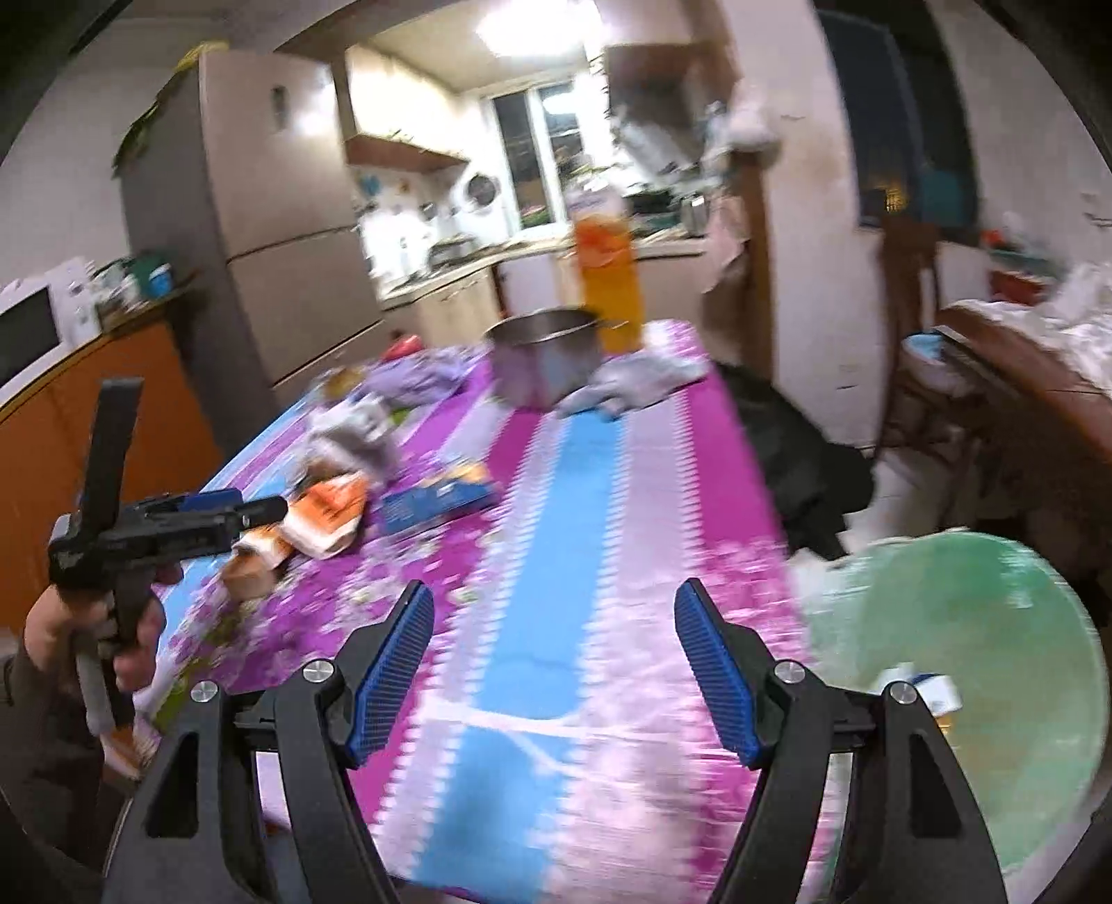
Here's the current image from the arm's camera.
What does the metal pot measure across (millimeters)? A rough figure will do.
Just about 128mm.
For this photo, is the metal pot or the tall orange drink bottle closer to the camera?
The metal pot sits closer.
Calculate the distance from the tall orange drink bottle near column 608, row 277 to the metal pot near column 545, row 357. In millimeters, please. A rough figure will do.
Close to 185mm.
